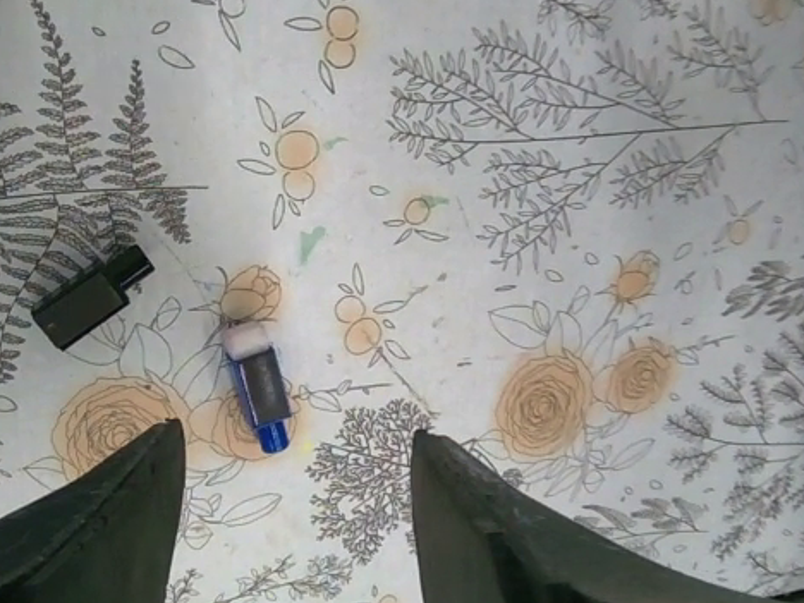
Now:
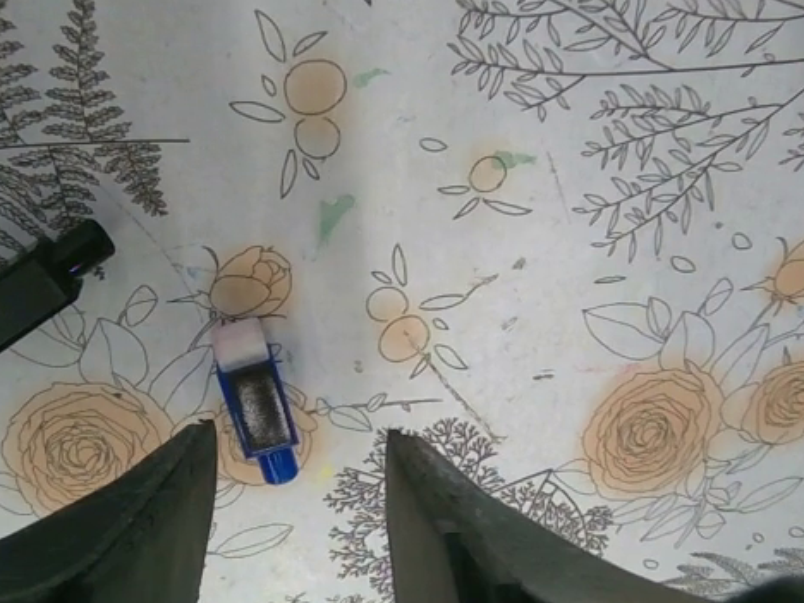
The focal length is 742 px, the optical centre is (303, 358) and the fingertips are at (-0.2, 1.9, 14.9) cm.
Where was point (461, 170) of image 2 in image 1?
[398, 209]
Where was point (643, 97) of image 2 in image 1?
[516, 157]
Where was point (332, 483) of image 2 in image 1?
[311, 457]
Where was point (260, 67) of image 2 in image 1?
[259, 136]
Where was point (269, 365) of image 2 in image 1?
[270, 354]
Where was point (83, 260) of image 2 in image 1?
[131, 275]
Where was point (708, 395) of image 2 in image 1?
[581, 375]
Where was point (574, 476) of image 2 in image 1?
[492, 444]
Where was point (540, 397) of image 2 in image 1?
[463, 380]
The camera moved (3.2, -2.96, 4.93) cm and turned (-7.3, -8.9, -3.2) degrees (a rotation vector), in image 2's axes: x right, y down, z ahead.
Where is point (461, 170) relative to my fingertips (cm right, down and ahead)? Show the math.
Match in image 1: (398, 209)
Lens distortion: small
Corrected for the turn = (398, 209) rotated by (7.3, 8.9, 3.2) degrees = (536, 110)
Parallax in x = 536 − 461 = 75 px
Pixels from centre = 536 − 303 = 233 px
Depth = (focal length × move right − pixels from centre × move ahead) / parallax = (742 × 3.2 − 233 × 4.93) / 75 = (2374.4 − 1148.69) / 75 = 1225.71 / 75 = 16.3 cm
Right of the camera = (x − centre x) × depth / focal length = (461 − 303) × 16.3 / 742 = 3.5 cm
Down from the camera = (y − centre y) × depth / focal length = (170 − 358) × 16.3 / 742 = -4.1 cm
Offset = (right, down, depth) − fingertips = (3.5, -4.1, 16.3) − (-0.2, 1.9, 14.9) = (3.7, -6.0, 1.4) cm
Between the fingers? no
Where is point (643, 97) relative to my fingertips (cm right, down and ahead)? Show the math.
Match in image 1: (516, 157)
Lens distortion: small
Corrected for the turn = (516, 157) rotated by (7.3, 8.9, 3.2) degrees = (676, 52)
Parallax in y = 52 − 97 = -45 px
Pixels from centre = 52 − 358 = -306 px
Depth = (focal length × move down − pixels from centre × move ahead) / parallax = (742 × (-2.96) − (-306) × 4.93) / (-45) = (-2196.32 − (-1508.58)) / (-45) = -687.74 / (-45) = 15.3 cm
Right of the camera = (x − centre x) × depth / focal length = (643 − 303) × 15.3 / 742 = 7.0 cm
Down from the camera = (y − centre y) × depth / focal length = (97 − 358) × 15.3 / 742 = -5.4 cm
Offset = (right, down, depth) − fingertips = (7.0, -5.4, 15.3) − (-0.2, 1.9, 14.9) = (7.2, -7.3, 0.4) cm
Between the fingers? no
